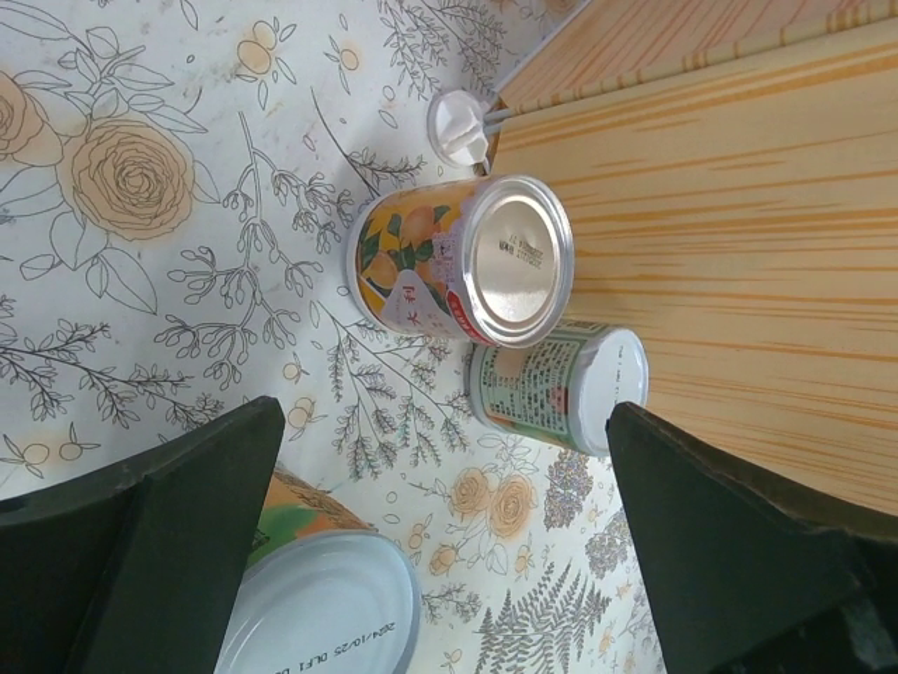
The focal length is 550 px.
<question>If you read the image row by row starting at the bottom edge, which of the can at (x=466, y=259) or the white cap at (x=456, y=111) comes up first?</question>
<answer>The can</answer>
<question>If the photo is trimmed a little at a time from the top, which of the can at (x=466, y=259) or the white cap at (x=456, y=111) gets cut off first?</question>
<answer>The white cap</answer>
